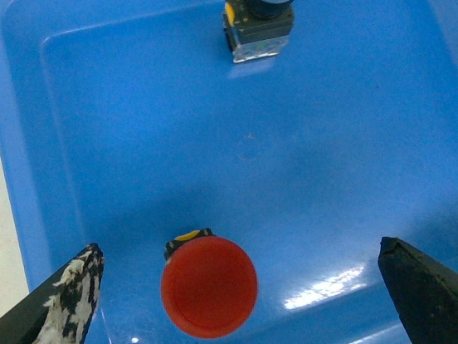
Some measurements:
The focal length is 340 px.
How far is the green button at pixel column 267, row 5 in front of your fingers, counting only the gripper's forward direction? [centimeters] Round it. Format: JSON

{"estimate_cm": 12}

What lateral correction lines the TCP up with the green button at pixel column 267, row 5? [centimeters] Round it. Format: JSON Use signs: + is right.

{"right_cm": 2}

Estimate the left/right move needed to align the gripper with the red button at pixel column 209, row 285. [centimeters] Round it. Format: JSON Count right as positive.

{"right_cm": -1}

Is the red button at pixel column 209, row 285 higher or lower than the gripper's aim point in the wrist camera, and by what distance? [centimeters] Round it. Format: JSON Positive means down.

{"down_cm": 3}

